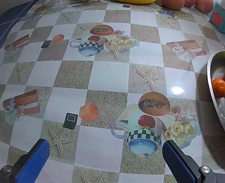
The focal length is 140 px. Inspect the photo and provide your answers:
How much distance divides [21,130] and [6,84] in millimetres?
126

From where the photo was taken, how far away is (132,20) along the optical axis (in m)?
0.304

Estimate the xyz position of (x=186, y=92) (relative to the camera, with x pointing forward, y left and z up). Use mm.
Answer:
(218, -131, 0)

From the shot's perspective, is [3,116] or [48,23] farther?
[48,23]

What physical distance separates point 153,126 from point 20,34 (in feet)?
1.382

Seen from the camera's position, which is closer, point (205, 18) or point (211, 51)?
point (211, 51)

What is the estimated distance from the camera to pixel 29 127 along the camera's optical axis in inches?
7.78

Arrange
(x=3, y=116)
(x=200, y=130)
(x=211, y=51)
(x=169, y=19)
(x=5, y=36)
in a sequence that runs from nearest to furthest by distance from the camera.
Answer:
1. (x=200, y=130)
2. (x=3, y=116)
3. (x=211, y=51)
4. (x=169, y=19)
5. (x=5, y=36)

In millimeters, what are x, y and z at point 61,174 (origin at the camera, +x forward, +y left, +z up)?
(164, 74, -122)

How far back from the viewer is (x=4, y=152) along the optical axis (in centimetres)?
17.5

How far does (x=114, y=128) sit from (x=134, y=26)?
0.769 feet

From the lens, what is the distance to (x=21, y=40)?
0.995ft

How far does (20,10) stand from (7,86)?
420mm

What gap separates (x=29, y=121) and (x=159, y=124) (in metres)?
0.217

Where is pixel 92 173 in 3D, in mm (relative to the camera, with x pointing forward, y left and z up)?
(166, 27, -115)

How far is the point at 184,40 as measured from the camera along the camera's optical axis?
276 mm

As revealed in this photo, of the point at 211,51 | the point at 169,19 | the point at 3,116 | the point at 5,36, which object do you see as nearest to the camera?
the point at 3,116

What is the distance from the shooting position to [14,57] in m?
0.278

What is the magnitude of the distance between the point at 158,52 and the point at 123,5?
200mm

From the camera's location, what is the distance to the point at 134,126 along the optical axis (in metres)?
0.195

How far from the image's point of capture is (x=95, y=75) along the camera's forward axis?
238 millimetres

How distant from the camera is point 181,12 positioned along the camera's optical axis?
333 mm

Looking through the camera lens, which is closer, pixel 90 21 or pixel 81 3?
pixel 90 21
